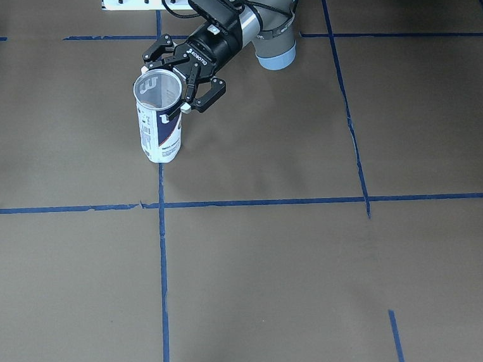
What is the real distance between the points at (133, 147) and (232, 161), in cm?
20.2
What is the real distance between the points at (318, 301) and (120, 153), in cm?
46.2
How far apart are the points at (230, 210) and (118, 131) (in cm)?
27.7
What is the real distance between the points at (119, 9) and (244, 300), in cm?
69.3
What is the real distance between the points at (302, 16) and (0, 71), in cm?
69.9
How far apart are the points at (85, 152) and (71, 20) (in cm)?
33.6
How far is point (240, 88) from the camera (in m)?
0.95
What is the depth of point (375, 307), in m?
0.77
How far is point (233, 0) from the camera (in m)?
0.72
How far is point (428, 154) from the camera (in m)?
0.90
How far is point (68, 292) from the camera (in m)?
0.76
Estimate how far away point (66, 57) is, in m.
0.96
